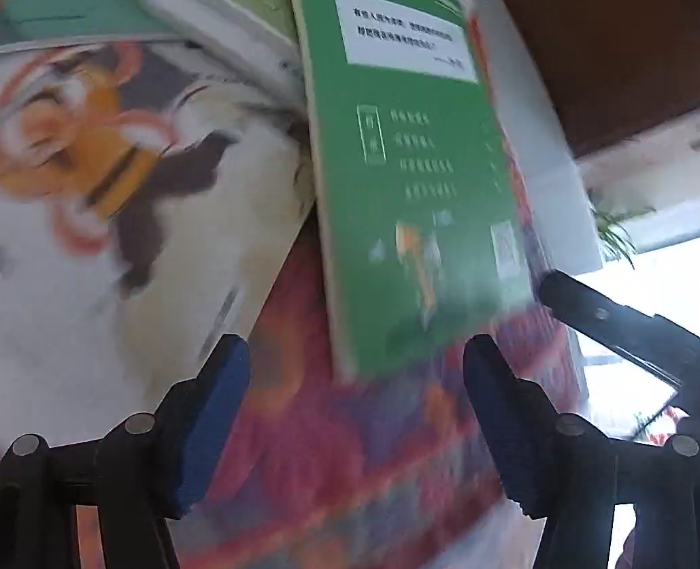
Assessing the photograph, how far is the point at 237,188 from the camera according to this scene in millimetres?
153

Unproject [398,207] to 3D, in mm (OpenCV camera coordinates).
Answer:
(22, -33, 181)

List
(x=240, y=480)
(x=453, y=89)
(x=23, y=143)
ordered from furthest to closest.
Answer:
(x=453, y=89)
(x=240, y=480)
(x=23, y=143)

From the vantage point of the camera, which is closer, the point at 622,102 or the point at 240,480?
the point at 240,480

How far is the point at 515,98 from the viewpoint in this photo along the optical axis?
1.037ft

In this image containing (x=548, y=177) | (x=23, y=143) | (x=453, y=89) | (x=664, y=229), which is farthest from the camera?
(x=664, y=229)

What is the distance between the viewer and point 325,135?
0.524 feet

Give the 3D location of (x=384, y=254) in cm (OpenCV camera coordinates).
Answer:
(1.4, -1.2, 17.5)

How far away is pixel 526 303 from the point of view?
9.60 inches

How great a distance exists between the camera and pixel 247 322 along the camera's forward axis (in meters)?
0.153

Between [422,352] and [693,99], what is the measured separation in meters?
0.361

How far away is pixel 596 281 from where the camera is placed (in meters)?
0.354

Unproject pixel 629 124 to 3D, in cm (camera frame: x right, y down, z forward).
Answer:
(28.0, -15.0, 32.7)

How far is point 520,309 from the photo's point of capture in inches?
9.68

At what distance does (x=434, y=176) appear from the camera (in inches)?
7.73

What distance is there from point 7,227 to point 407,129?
17.4 centimetres

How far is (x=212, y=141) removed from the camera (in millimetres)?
148

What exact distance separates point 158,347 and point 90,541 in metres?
0.080

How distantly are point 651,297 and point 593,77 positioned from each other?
1.455 m

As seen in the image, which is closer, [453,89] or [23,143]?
[23,143]

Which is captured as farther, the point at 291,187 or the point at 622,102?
the point at 622,102

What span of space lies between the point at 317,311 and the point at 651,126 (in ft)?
1.237
